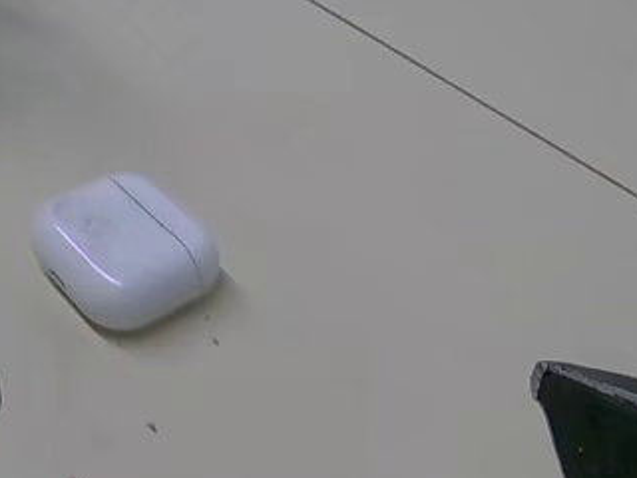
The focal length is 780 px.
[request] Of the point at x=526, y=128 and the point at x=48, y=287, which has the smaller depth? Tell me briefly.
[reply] The point at x=48, y=287, I think.
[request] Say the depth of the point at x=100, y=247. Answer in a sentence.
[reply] The camera is 8.3 in from the point at x=100, y=247.
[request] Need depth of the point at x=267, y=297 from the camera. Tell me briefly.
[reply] Roughly 9.3 in.
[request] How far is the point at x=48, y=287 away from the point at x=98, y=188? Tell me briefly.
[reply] ~1.4 in
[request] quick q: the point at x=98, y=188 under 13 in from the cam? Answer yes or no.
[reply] yes
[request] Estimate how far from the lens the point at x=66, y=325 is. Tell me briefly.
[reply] Approximately 8.6 in.
